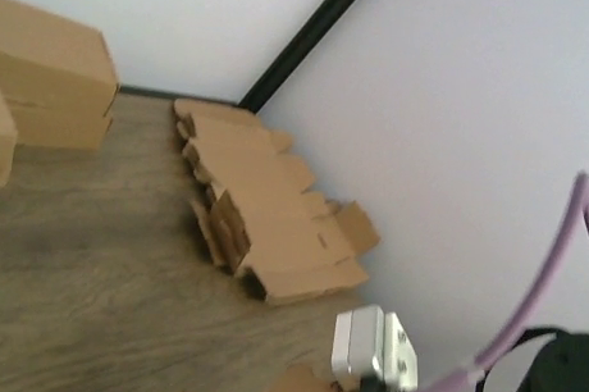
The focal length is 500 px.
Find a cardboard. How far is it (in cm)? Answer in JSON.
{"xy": [268, 227], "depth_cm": 76.4}
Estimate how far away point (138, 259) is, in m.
0.589
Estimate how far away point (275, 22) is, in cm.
82.7
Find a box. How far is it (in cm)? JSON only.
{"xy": [51, 64], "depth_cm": 51.2}
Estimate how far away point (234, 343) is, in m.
0.616
